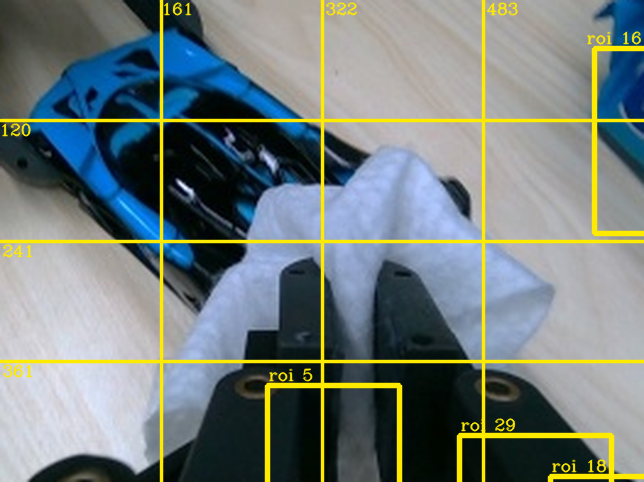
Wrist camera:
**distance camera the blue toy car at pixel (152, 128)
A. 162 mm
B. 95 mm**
A

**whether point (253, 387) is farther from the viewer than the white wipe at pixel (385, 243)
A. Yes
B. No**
B

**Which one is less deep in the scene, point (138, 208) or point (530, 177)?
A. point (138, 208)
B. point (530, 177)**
A

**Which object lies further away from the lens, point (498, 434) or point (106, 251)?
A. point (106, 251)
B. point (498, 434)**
A

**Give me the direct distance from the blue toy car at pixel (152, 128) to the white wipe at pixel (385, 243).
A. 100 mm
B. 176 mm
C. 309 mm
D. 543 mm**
A

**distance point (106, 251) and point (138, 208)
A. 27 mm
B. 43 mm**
A

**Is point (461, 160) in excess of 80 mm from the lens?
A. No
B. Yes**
B

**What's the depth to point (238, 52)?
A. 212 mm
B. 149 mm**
A

